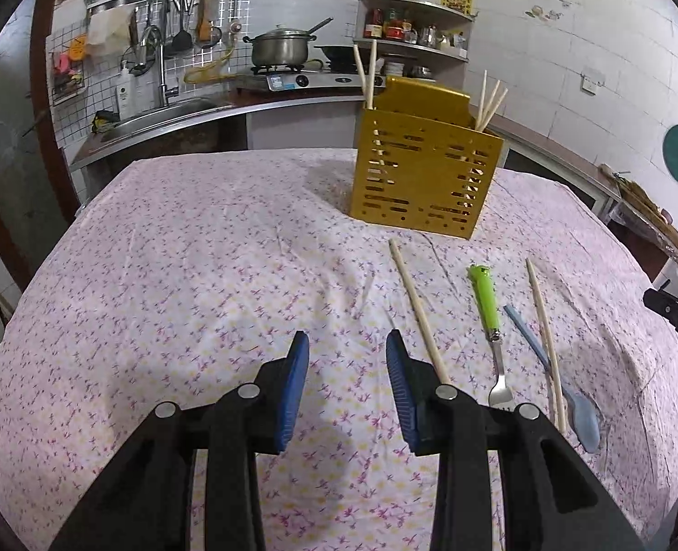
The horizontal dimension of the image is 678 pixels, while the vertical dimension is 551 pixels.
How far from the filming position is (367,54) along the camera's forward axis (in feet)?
3.459

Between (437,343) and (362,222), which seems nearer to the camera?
(437,343)

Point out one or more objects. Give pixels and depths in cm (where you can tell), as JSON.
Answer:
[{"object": "mustard-yellow slotted holder", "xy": [422, 180], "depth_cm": 27.8}, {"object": "desk", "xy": [173, 262], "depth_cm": 24.4}, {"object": "wooden chopstick", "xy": [415, 308], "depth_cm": 23.2}, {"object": "pale blue spoon", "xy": [584, 420]}, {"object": "fork", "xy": [490, 326], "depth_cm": 21.7}]

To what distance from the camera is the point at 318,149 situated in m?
0.478

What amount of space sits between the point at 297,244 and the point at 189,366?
155mm

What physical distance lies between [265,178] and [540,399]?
1.367ft

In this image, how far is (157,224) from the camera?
0.287 meters

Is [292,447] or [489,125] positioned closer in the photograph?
[292,447]

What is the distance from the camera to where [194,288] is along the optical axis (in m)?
0.227

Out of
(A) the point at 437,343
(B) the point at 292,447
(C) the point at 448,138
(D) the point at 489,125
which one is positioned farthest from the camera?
(D) the point at 489,125

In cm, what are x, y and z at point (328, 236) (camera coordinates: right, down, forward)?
(-1.1, -4.1, 28.9)

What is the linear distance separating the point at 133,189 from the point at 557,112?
1.927 m

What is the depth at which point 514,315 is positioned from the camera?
0.232 meters

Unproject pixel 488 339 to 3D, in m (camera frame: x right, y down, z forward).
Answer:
(0.128, 0.056, 0.214)

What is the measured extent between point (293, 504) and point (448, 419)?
0.120 m

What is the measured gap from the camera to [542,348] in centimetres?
20.7

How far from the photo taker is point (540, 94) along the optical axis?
3.538 ft

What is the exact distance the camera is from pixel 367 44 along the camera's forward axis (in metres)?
1.362
